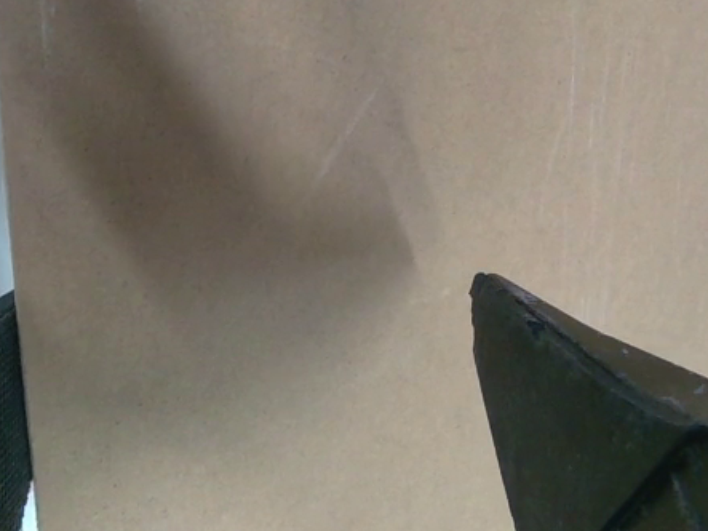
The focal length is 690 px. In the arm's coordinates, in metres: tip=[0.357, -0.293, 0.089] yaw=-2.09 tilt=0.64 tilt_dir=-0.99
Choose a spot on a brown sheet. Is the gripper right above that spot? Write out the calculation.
Brown sheet: pixel (409, 55)
Going straight down, the gripper lands at: (264, 286)
Offset right in the image ~ 0.038 m
Offset up in the image ~ 0.048 m
Image right, in the arm's axes = (cos(yaw), sin(yaw)) = (cos(-2.09), sin(-2.09)) = (-0.496, -0.868)
Image up, in the arm's axes = (-sin(yaw), cos(yaw)) = (0.868, -0.496)
Move = offset right * image right + offset up * image up = 0.038 * (-0.496, -0.868) + 0.048 * (0.868, -0.496) = (0.023, -0.057) m
Goal = tip + move = (0.357, -0.293) + (0.023, -0.057) = (0.380, -0.350) m
Distance to move = sqrt(0.023**2 + (-0.057)**2) = 0.061 m
Lined up (within 0.02 m)? 0.061 >= 0.02, so no
